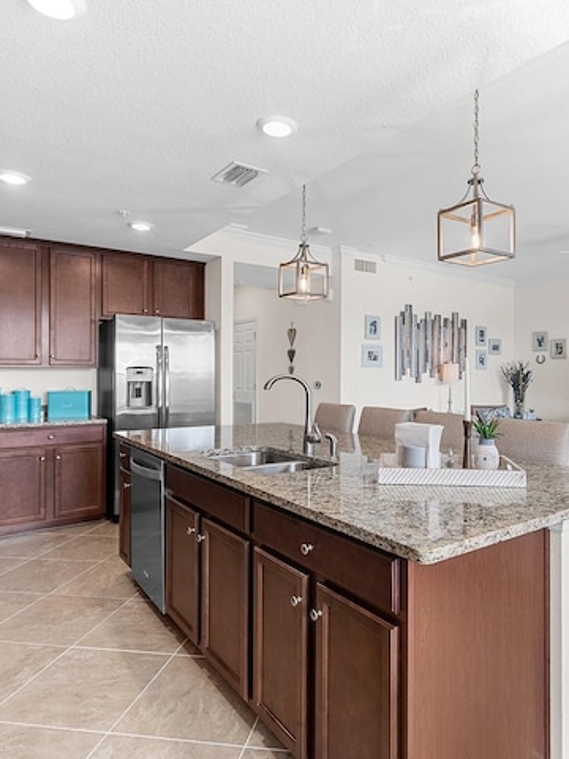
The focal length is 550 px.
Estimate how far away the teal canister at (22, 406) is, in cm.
453.5
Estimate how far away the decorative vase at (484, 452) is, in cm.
204.5
